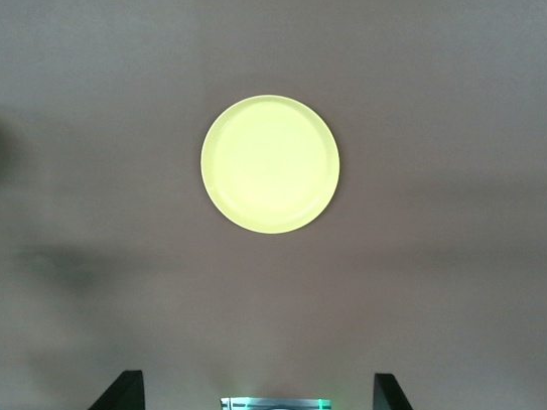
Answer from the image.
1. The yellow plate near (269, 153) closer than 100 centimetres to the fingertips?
Yep
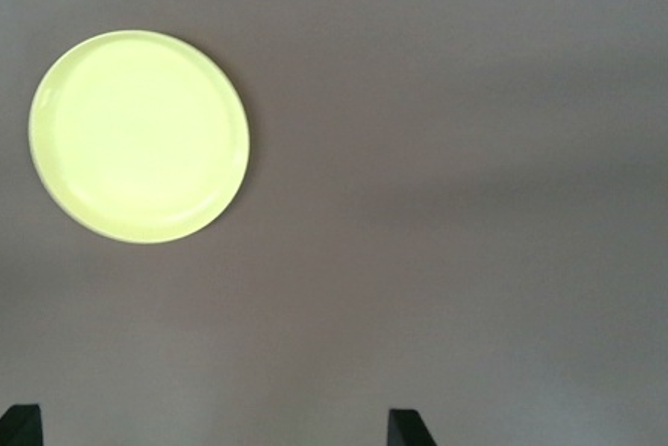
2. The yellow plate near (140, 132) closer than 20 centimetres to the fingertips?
Nope
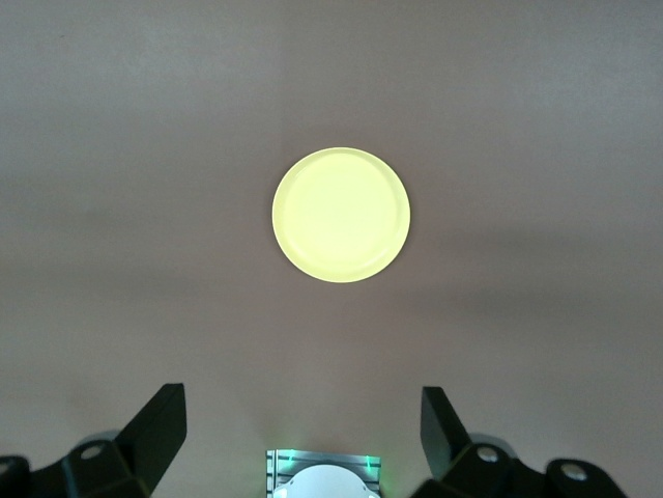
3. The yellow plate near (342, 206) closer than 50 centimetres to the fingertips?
Yep
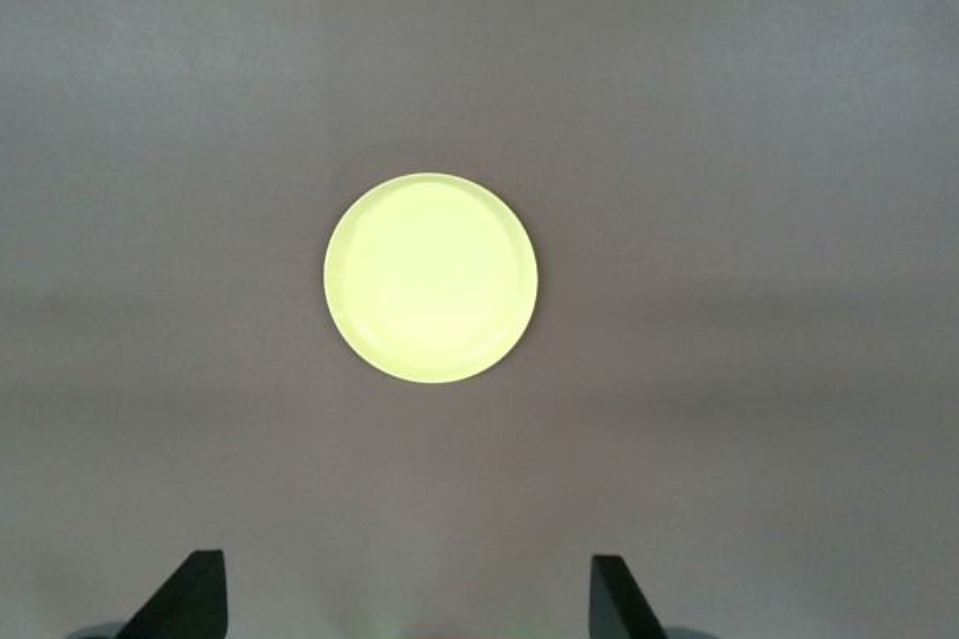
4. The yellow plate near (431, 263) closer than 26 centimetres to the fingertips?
Nope
